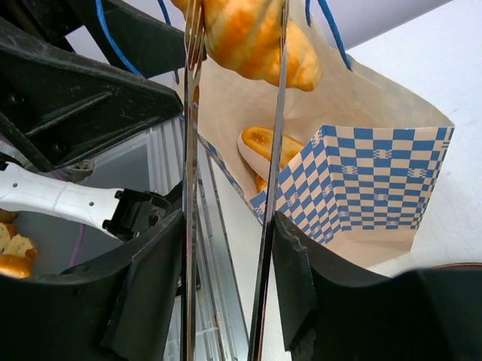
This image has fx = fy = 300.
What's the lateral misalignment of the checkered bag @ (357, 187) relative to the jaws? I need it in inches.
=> 4.1 to the right
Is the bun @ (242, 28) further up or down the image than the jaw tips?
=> up
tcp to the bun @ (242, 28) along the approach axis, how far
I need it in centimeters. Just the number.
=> 7.4
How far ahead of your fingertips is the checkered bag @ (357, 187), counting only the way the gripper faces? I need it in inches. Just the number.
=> 3.0
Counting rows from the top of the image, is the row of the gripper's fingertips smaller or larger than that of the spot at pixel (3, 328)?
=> smaller
